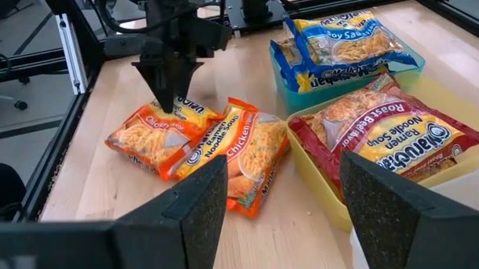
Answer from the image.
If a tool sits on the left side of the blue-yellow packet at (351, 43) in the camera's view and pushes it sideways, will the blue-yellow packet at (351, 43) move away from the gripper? Yes.
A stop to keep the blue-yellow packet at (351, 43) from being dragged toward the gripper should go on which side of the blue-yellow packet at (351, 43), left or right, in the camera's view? Left.
